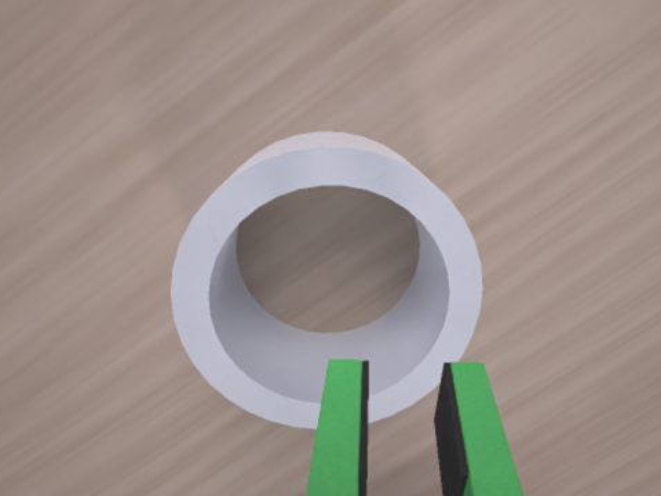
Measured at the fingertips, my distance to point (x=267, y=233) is 10 cm.
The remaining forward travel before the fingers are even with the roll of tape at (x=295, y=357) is 5 cm.
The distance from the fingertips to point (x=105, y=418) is 16 cm.
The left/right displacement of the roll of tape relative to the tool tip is 4 cm left.
